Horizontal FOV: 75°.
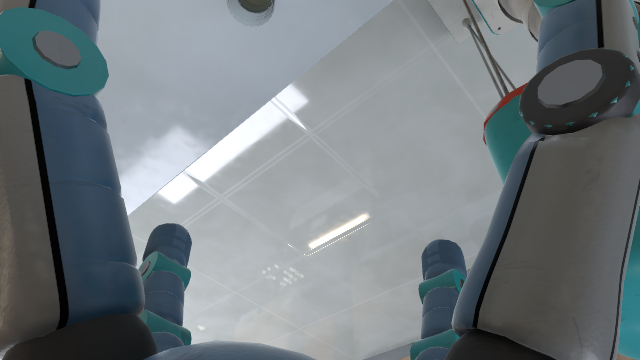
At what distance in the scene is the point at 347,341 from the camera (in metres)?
3.042

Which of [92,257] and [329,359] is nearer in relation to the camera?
[92,257]

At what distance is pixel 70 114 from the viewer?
0.178ft

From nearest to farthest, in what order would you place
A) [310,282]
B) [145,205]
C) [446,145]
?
[446,145] → [145,205] → [310,282]

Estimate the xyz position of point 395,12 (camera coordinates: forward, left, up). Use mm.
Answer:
(1424, -259, 574)

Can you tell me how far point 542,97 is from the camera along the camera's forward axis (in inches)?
2.41

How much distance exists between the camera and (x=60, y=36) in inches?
2.33

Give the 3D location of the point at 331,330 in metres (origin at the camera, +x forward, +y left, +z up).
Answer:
(2.937, -0.081, -1.064)

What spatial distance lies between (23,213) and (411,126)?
1761 mm

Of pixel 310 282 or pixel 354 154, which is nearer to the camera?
pixel 354 154

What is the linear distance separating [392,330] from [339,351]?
497 millimetres

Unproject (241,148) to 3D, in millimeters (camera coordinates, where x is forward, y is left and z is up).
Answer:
(1844, 348, 140)

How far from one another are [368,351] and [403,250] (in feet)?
4.056

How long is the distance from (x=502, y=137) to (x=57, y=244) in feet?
1.764

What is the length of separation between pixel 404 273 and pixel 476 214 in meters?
0.595

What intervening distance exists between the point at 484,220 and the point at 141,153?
72.07 inches

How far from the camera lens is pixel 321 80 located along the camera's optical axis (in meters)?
1.607

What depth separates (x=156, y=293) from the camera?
0.412ft

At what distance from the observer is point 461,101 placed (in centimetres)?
165.4

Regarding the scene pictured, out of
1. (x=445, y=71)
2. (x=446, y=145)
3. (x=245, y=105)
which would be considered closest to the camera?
(x=245, y=105)

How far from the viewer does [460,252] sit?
154mm

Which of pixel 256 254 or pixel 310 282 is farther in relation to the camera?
pixel 310 282

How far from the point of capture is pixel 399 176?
1933 mm
